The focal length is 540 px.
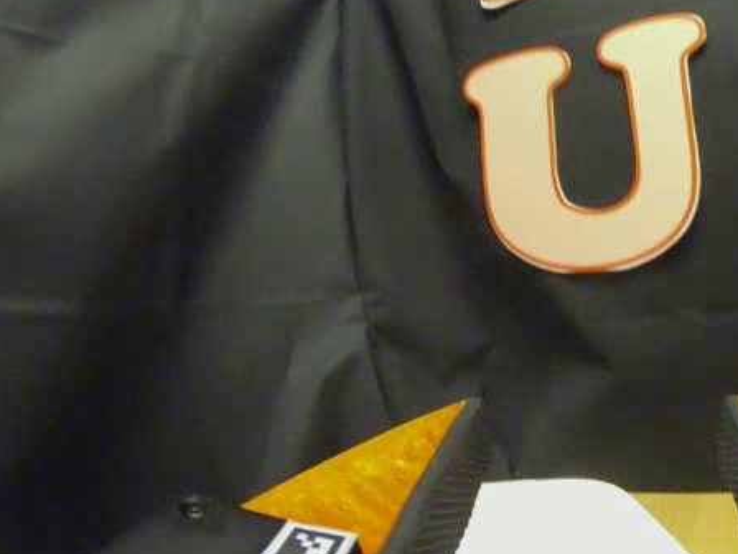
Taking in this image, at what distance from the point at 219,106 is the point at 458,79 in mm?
336

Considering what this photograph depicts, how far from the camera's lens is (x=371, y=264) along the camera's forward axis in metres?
0.74

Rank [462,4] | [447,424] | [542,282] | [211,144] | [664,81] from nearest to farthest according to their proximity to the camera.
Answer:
1. [447,424]
2. [664,81]
3. [542,282]
4. [462,4]
5. [211,144]

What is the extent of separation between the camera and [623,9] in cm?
41.1

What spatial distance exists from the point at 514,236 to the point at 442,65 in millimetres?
301

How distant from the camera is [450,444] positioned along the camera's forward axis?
13.5cm

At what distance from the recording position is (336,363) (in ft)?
2.36

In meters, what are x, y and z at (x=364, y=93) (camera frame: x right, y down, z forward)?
(-0.020, -0.308, 0.764)

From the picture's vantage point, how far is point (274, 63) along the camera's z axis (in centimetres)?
75.3

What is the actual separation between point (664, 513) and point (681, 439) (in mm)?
113

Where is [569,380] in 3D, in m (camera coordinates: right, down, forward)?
(0.205, 0.131, 0.531)

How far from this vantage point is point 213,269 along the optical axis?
0.67 metres

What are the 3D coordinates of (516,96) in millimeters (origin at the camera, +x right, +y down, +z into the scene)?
(151, -220, 518)

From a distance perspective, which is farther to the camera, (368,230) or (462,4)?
(368,230)

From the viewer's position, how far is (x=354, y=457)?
0.436 ft

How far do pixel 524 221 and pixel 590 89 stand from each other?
0.554 feet

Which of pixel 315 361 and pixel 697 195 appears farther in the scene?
pixel 315 361

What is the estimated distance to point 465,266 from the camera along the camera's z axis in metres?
0.65

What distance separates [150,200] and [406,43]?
1.424 feet

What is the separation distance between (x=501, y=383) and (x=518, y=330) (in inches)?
3.95

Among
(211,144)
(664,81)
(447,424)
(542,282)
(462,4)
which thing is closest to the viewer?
(447,424)

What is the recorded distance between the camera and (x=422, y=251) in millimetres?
704

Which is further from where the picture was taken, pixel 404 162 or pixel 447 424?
pixel 404 162
